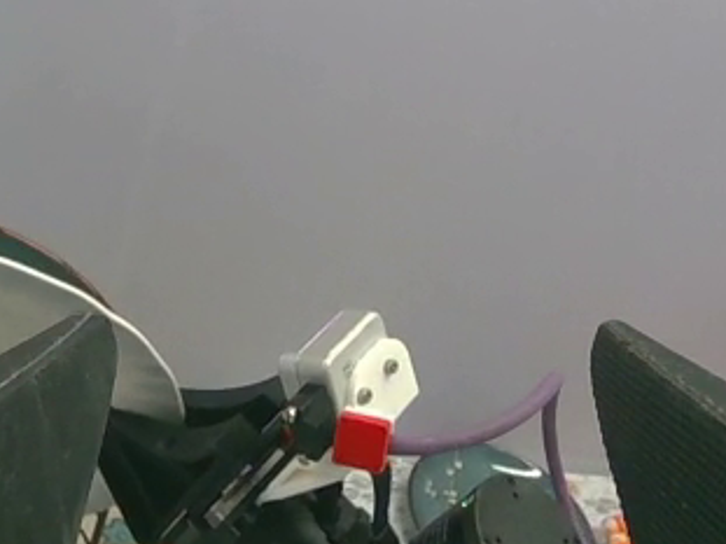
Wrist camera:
Input: how far away is the spot at (297, 542) from the camera in this shot
Round it.
Output: 38 centimetres
Input: How far into the scene is the spot at (514, 120), counting from the camera? Round it.
Output: 83 centimetres
Input: How far from the camera would you say the spot at (248, 204) is? Round it.
Output: 84 centimetres
Input: Which one is closer up, the spot at (54, 531) or the spot at (657, 304)?
Output: the spot at (54, 531)
